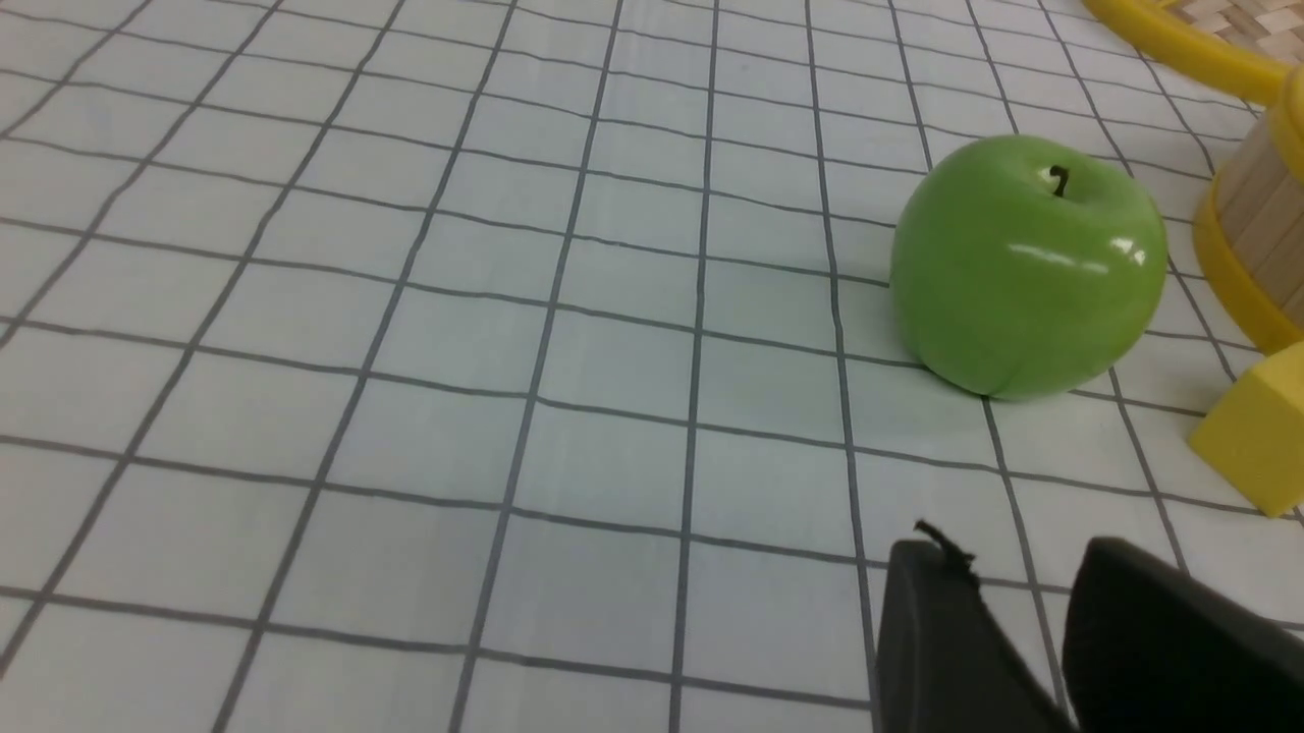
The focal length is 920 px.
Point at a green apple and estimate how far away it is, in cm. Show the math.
Position in the image: (1030, 245)
Edge pixels: (898, 221), (1148, 321)
Size in the image = sqrt((1148 - 898)**2 + (321 - 221)**2) = 269 px
Physical size ~ 7.8 cm
Distance = focal length * physical size / size in the image = 920 * 7.8 / 269 = 26.7 cm
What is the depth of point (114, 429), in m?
0.241
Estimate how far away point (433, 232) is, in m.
0.317
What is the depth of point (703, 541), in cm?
24.4
